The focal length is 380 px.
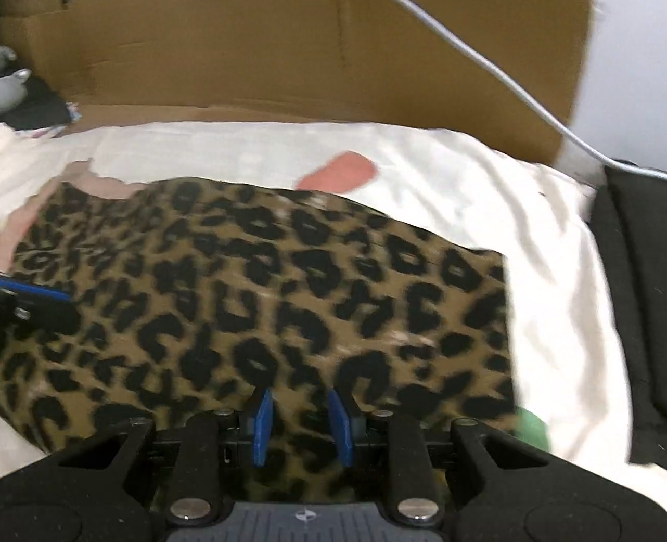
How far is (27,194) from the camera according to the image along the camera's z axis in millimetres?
324

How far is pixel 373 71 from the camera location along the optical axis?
362 mm

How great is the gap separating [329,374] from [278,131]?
0.286 meters

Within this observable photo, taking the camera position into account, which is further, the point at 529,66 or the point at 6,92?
the point at 6,92

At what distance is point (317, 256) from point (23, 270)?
0.748ft

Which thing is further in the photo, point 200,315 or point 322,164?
point 322,164

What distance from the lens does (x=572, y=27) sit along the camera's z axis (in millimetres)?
238

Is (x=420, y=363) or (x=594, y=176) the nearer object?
(x=420, y=363)

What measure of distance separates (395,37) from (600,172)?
0.241 metres

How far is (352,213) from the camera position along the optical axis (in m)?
0.217

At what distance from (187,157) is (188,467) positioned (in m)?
0.337

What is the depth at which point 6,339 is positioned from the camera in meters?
0.159

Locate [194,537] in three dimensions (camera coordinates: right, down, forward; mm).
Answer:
(-21, 40, 45)

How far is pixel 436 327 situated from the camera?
17.8 cm

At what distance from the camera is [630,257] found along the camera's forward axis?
21.1 centimetres

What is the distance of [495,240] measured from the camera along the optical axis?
249mm

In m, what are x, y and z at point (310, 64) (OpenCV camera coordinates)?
(-0.021, -0.229, 0.385)

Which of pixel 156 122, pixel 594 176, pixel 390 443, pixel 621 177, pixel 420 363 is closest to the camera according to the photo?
pixel 390 443

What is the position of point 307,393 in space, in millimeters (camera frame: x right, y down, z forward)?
(-10, 50, 153)

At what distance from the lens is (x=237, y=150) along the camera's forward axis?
349 mm

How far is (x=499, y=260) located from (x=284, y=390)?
13.7cm

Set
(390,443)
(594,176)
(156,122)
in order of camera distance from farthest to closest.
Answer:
(156,122), (594,176), (390,443)

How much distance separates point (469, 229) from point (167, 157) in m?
0.285
